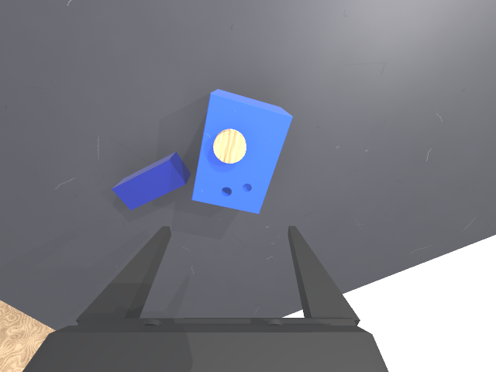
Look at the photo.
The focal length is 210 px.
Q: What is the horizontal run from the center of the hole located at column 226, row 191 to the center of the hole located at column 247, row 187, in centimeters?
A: 2 centimetres.
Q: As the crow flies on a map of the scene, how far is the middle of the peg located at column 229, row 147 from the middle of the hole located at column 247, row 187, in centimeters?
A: 4 centimetres.
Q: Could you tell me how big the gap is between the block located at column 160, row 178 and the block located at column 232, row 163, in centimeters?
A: 1 centimetre.
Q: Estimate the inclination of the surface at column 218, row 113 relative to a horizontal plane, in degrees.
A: 0 deg.
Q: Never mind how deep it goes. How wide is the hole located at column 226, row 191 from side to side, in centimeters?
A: 1 centimetre.
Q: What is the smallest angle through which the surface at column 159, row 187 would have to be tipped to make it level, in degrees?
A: 0 deg.
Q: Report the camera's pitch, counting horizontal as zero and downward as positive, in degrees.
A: 63 deg.
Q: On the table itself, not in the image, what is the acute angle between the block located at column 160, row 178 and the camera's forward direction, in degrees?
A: 68 deg.
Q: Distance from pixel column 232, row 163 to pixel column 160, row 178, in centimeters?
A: 9 centimetres.
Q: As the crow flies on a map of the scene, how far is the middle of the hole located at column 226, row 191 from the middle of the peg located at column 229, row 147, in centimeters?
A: 4 centimetres.
